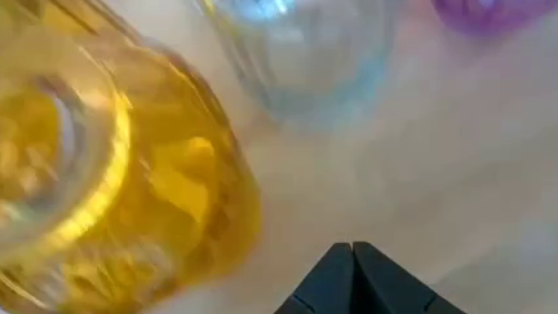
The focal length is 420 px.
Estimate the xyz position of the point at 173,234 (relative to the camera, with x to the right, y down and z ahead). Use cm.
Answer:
(-2.8, 2.1, 11.2)

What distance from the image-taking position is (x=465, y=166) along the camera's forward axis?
0.539 feet

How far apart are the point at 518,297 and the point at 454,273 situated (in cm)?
6.2

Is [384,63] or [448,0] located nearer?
[448,0]

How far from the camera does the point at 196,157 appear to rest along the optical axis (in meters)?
0.119

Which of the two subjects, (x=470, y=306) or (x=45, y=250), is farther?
(x=470, y=306)

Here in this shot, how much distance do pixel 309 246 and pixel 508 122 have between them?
96mm

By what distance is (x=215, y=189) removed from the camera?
4.85 inches

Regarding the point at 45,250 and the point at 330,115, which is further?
the point at 330,115

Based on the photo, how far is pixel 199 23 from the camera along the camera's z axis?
195mm

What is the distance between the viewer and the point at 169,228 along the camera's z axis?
11.1 centimetres

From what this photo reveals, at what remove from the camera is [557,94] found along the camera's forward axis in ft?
0.544

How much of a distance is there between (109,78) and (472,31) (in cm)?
14.7

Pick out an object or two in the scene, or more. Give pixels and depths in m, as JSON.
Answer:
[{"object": "yellow vase", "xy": [69, 186], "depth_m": 0.100}]

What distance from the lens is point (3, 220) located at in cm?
10.0

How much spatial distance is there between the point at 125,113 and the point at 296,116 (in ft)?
0.283

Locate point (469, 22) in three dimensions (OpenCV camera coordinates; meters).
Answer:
(0.074, -0.052, 0.160)

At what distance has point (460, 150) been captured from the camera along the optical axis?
166 millimetres
